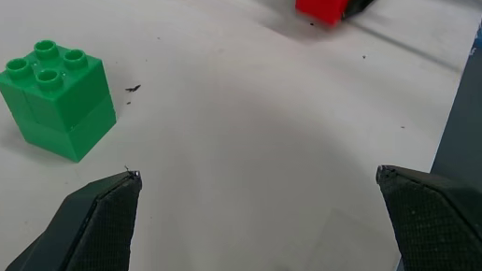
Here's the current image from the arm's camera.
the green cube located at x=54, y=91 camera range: 0.148 m
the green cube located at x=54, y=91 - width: 0.046 m
